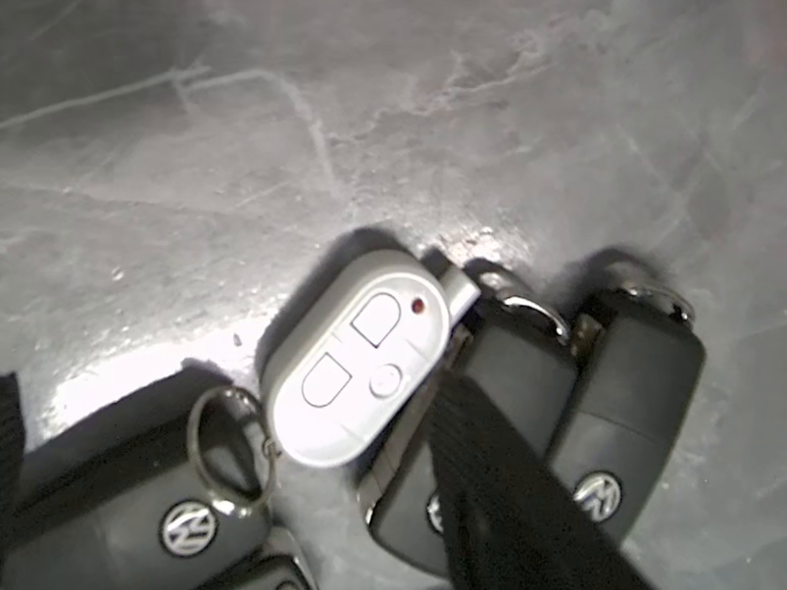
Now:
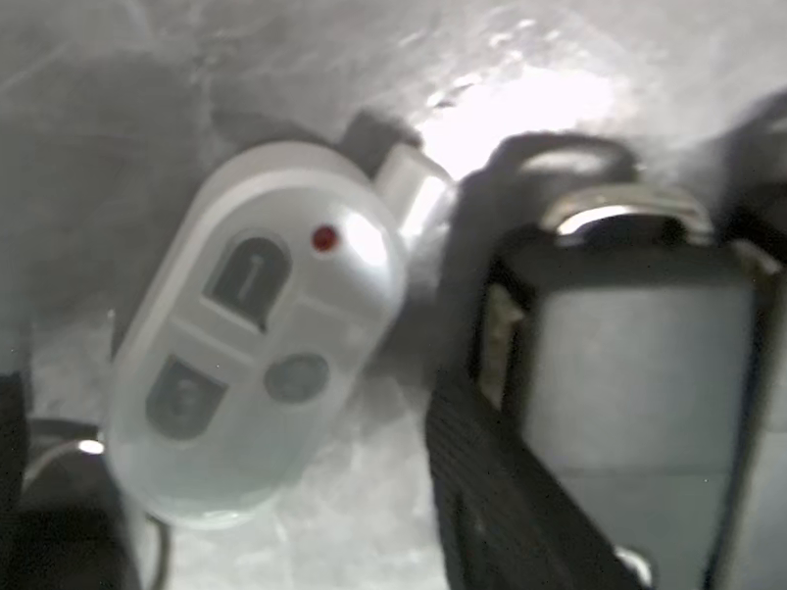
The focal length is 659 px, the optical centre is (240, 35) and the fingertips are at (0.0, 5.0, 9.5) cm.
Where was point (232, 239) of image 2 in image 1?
[370, 300]
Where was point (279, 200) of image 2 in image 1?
[398, 282]
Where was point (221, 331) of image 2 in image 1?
[353, 350]
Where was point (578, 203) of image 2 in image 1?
[509, 294]
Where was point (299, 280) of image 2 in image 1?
[401, 328]
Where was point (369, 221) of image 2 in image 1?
[440, 300]
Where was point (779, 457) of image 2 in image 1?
[581, 427]
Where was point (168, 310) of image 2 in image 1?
[326, 334]
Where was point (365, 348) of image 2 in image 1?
[425, 369]
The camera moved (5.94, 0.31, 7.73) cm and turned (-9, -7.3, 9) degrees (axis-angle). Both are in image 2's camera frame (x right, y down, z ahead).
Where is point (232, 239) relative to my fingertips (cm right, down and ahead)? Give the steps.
Match in image 1: (370, 300)
Lens distortion: small
With the camera's turn undone = (370, 300) rotated by (9, 7.3, -9) degrees = (483, 164)
Disparity in x = 483 − 232 = 251 px
Pixels from centre = 483 − 240 = 243 px
Depth = (focal length × move right − pixels from centre × move ahead) ÷ disparity = (659 × 5.94 − 243 × 7.73) ÷ 251 = (3914.46 − 1878.39) ÷ 251 = 2036.07 ÷ 251 = 8.1 cm
Right of the camera ≈ -0.1 cm
Down from the camera ≈ 2.3 cm
Offset = (right, down, depth) − fingertips = (-0.1, 2.3, 8.1) − (0.0, 5.0, 9.5) = (-0.1, -2.7, -1.4) cm
If I closed now, would that point be between the fingertips? no
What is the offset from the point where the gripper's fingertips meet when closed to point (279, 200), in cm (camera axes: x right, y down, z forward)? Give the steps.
Match in image 1: (398, 282)
Lens distortion: small
With the camera's turn undone = (398, 282) rotated by (9, 7.3, -9) degrees = (510, 144)
Disparity in x = 510 − 279 = 231 px
Pixels from centre = 510 − 240 = 270 px
Depth = (focal length × move right − pixels from centre × move ahead) ÷ disparity = (659 × 5.94 − 270 × 7.73) ÷ 231 = (3914.46 − 2087.1) ÷ 231 = 1827.36 ÷ 231 = 7.9 cm
Right of the camera ≈ 0.5 cm
Down from the camera ≈ 1.8 cm
Offset = (right, down, depth) − fingertips = (0.5, 1.8, 7.9) − (0.0, 5.0, 9.5) = (0.5, -3.2, -1.6) cm
If I closed now, would that point be between the fingertips? no
